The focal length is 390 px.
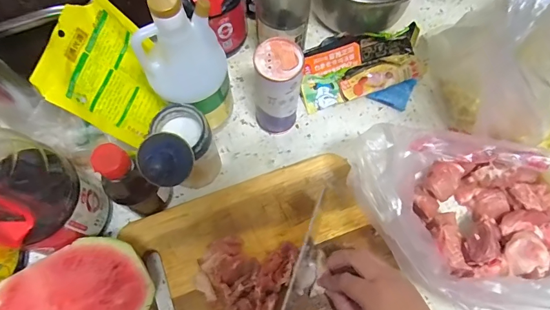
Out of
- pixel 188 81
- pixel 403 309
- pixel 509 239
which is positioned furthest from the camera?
pixel 509 239

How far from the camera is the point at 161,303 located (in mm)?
447

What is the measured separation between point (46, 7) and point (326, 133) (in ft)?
1.200

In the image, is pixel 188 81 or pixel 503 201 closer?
pixel 188 81

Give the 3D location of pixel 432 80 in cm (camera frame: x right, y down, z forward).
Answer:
(22.8, -10.8, 55.9)

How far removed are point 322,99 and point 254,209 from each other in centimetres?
18.7

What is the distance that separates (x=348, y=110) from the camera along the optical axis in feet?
1.785

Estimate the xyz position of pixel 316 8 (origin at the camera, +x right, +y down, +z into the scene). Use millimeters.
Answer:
(61, -217, 570)

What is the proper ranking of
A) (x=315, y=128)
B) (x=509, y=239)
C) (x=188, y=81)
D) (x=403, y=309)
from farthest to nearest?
(x=315, y=128)
(x=509, y=239)
(x=188, y=81)
(x=403, y=309)

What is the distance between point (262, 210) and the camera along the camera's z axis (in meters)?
0.458

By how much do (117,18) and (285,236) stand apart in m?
0.323

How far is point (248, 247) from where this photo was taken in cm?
44.9

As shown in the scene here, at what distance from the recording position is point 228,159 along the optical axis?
512 mm

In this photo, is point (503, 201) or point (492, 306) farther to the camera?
point (503, 201)

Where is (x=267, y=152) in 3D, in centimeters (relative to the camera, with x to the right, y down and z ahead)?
(-1.0, -0.4, 51.7)

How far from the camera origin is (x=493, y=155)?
0.455m

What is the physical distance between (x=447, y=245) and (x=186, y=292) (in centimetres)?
29.7

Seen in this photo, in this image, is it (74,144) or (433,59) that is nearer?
(74,144)

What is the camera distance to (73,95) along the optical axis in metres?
0.409

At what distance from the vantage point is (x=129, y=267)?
376 millimetres

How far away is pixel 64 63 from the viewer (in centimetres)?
39.9

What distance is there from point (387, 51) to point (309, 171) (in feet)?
0.741

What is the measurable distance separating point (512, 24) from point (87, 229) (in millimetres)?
438
